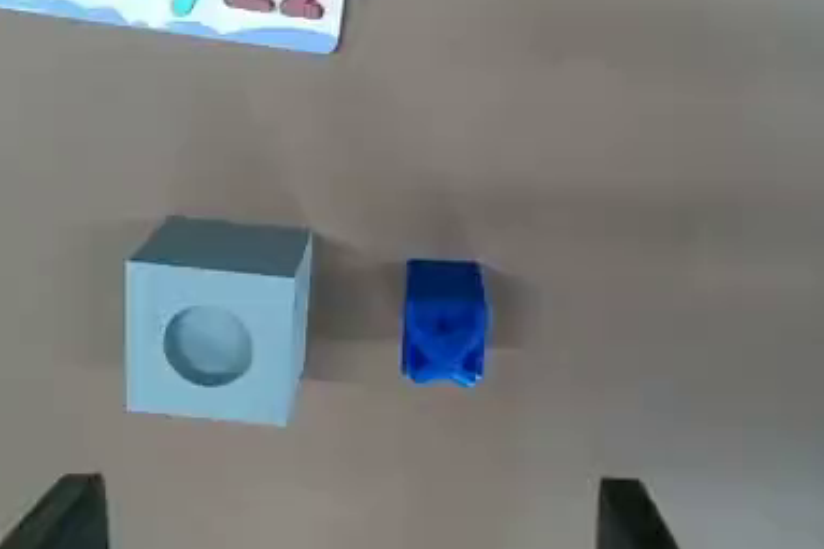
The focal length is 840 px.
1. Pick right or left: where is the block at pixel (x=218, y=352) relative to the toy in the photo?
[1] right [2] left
2
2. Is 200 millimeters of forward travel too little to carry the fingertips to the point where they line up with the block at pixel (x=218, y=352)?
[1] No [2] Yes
2
